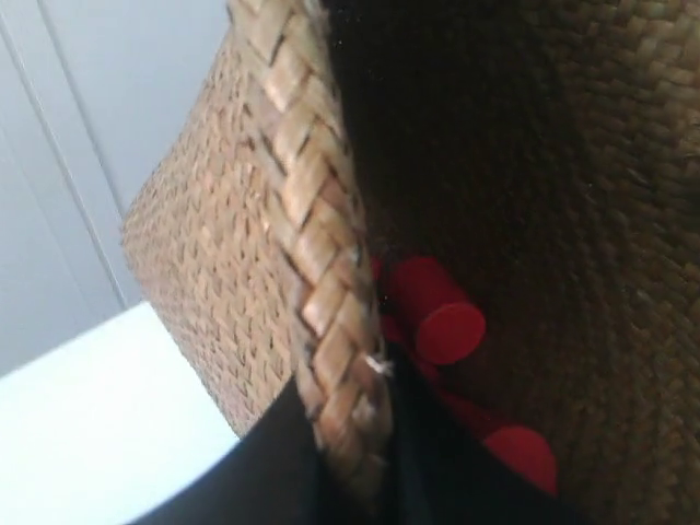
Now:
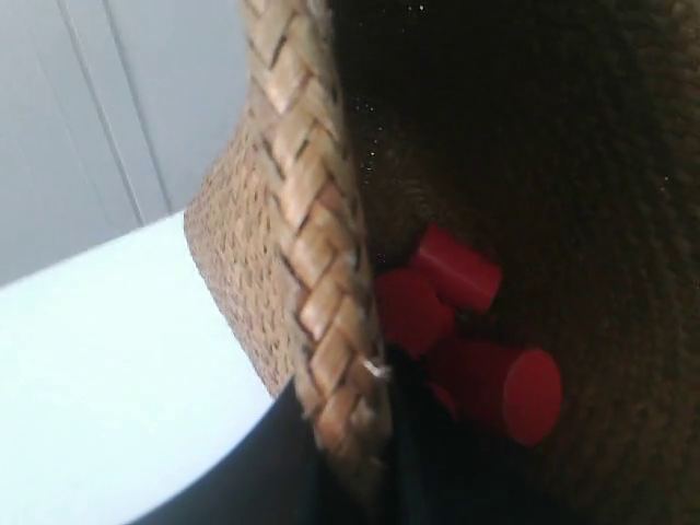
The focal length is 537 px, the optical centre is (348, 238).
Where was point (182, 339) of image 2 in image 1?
[168, 419]
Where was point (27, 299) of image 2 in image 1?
[14, 393]
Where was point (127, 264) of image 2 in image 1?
[111, 349]
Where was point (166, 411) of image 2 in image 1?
[157, 493]
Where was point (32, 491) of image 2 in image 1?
out of view
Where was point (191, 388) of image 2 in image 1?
[181, 468]
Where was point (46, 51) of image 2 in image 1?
[27, 156]
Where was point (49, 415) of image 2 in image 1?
[41, 508]
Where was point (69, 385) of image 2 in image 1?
[59, 476]
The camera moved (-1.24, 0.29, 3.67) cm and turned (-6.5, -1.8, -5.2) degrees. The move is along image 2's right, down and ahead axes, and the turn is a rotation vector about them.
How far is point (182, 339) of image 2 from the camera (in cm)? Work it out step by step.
In image 1: (168, 419)
Lens distortion: small
Without the rotation = (168, 419) rotated by (6.5, 1.8, 5.2) degrees = (179, 337)
Disparity in x = 179 - 182 = -3 px, too small to triangulate
Depth ~ 56.3 cm
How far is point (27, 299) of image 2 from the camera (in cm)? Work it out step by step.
In image 1: (14, 393)
Lens distortion: small
Without the rotation = (14, 393) rotated by (6.5, 1.8, 5.2) degrees = (35, 298)
Disparity in x = 35 - 27 = 8 px, too small to triangulate
Depth ~ 61.8 cm
